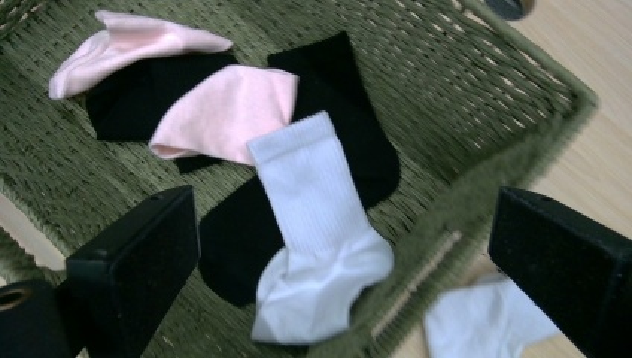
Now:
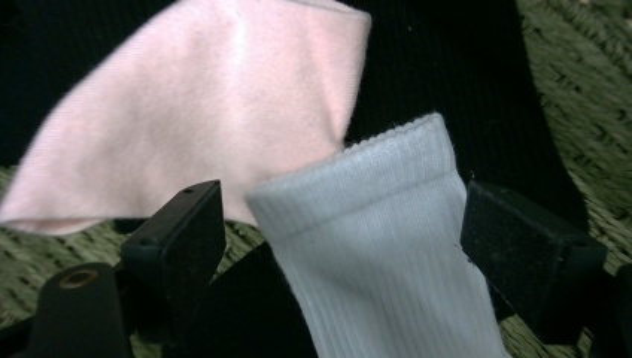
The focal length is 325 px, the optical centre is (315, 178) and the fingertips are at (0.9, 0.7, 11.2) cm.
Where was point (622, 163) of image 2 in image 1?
[412, 137]
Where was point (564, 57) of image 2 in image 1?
[383, 94]
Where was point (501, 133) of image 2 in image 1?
[357, 123]
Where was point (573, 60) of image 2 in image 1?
[386, 95]
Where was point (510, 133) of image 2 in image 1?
[361, 123]
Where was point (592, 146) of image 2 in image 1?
[398, 130]
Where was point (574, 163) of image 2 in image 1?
[391, 136]
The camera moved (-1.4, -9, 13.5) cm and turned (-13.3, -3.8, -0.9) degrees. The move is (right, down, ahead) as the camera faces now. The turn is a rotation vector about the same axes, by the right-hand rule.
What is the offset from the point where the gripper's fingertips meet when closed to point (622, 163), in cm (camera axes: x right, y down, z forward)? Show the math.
In image 1: (412, 137)
Lens distortion: small
Without the rotation = (412, 137) rotated by (13.3, 3.8, 0.9) degrees = (444, 56)
Parallax in x = 444 - 622 = -178 px
Pixels from centre = 444 - 315 = 129 px
Depth = (focal length * move right - pixels from centre * move ahead) / parallax = (325 * (-1.4) - 129 * 13.5) / (-178) = (-455 - 1741.5) / (-178) = -2196.5 / (-178) = 12.3 cm
Right of the camera = (x - centre x) * depth / focal length = (622 - 315) * 12.3 / 325 = 11.6 cm
Down from the camera = (y - centre y) * depth / focal length = (163 - 178) * 12.3 / 325 = -0.6 cm
Offset = (right, down, depth) - fingertips = (11.6, -0.6, 12.3) - (0.9, 0.7, 11.2) = (10.7, -1.3, 1.1) cm
Between the fingers? no
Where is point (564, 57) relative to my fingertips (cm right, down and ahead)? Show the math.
In image 1: (383, 94)
Lens distortion: small
Without the rotation = (383, 94) rotated by (13.3, 3.8, 0.9) degrees = (416, 6)
Parallax in x = 416 - 564 = -148 px
Pixels from centre = 416 - 315 = 101 px
Depth = (focal length * move right - pixels from centre * move ahead) / parallax = (325 * (-1.4) - 101 * 13.5) / (-148) = (-455 - 1363.5) / (-148) = -1818.5 / (-148) = 12.3 cm
Right of the camera = (x - centre x) * depth / focal length = (564 - 315) * 12.3 / 325 = 9.4 cm
Down from the camera = (y - centre y) * depth / focal length = (57 - 178) * 12.3 / 325 = -4.6 cm
Offset = (right, down, depth) - fingertips = (9.4, -4.6, 12.3) - (0.9, 0.7, 11.2) = (8.5, -5.3, 1.1) cm
Between the fingers? no
